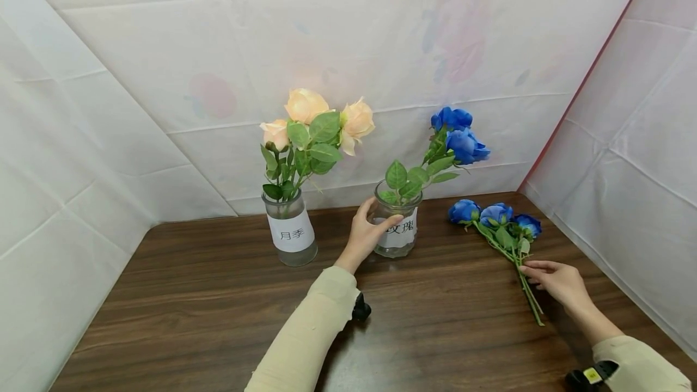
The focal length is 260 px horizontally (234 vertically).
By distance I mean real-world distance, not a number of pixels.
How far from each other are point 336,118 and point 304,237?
0.853 feet

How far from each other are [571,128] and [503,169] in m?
0.166

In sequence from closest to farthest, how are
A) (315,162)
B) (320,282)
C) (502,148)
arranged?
(320,282)
(315,162)
(502,148)

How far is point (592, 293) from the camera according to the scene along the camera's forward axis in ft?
1.678

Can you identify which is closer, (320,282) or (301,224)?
(320,282)

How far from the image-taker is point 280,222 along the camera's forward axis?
46.2cm

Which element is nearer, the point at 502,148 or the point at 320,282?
the point at 320,282

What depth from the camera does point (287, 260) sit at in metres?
0.560

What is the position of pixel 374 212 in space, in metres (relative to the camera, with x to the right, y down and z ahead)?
(0.035, 0.040, 0.534)

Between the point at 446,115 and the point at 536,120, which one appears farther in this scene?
the point at 536,120

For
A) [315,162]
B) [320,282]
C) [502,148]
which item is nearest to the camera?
[320,282]

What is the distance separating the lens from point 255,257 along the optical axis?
1.873ft

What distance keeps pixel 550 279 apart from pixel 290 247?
18.85 inches

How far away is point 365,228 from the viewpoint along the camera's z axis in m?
0.470

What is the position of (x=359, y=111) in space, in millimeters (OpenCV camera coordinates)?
(3, -144, 397)

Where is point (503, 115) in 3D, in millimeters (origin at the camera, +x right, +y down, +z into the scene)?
(310, -188, 543)

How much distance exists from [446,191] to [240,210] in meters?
0.559

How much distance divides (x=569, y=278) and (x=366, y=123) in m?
0.456

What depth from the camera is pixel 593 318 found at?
1.249 ft

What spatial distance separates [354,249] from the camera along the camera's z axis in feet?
1.466

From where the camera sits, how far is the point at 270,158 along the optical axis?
1.368 feet

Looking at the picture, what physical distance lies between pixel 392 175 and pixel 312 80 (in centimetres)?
23.3

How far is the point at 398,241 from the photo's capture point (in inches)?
20.40
